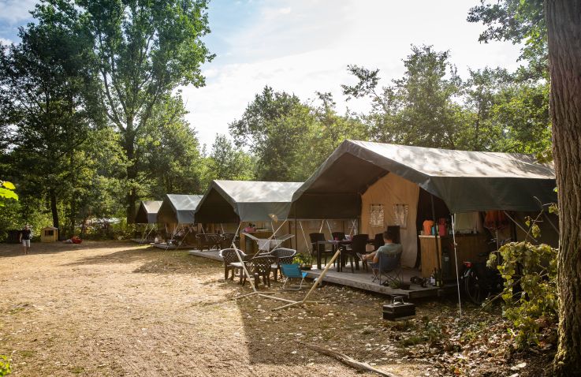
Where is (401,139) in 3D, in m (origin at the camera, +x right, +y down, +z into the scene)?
(5.83, -2.58, 22.12)

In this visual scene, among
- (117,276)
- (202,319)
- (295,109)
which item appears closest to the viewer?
(202,319)

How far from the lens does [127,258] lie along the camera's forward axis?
663 inches

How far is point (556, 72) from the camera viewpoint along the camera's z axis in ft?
12.0

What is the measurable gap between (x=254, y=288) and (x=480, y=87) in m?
22.1

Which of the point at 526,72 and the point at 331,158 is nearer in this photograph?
the point at 331,158

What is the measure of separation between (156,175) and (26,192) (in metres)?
9.15

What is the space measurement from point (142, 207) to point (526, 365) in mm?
26149

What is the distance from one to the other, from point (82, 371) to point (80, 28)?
90.6 feet

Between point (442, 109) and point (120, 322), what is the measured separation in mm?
18597

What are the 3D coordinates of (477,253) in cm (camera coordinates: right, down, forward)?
(367, 128, 828)

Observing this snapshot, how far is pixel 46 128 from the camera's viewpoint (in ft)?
84.9

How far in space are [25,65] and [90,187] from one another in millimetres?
8337

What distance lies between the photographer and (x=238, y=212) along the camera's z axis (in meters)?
13.8

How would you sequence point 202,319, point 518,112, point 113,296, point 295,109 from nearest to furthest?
1. point 202,319
2. point 113,296
3. point 518,112
4. point 295,109

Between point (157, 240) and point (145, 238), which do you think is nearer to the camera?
point (157, 240)

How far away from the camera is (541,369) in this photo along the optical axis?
3477mm

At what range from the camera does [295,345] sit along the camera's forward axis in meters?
5.01

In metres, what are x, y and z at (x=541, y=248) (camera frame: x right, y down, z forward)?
(2.57, 0.62, 4.32)

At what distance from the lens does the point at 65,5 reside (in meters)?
27.3

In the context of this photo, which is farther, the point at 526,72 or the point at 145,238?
the point at 145,238

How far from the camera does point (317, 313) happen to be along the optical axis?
6660 millimetres

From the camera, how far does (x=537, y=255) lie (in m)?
4.27
